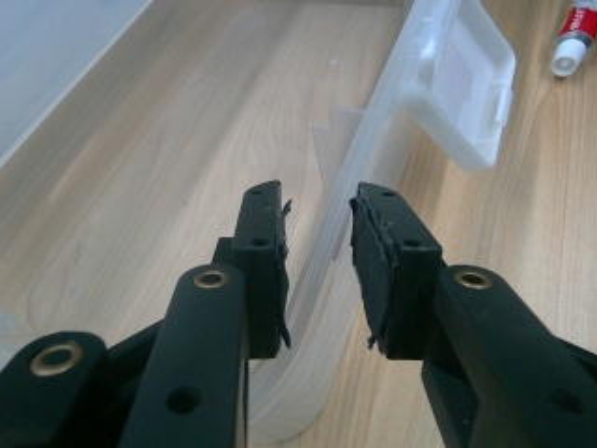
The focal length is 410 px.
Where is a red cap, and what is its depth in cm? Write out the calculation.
Location: (579, 28)
Edge pixels: (563, 27), (595, 43)
Span in pixels = √((595 - 563)² + (43 - 27)²) = 36 px
True span ≈ 1.9 cm
Depth = focal length × true span / span in pixels = 410 × 1.9 / 36 = 21.6 cm
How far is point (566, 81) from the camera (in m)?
0.238
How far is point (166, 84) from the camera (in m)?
0.307
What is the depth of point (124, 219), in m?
0.245
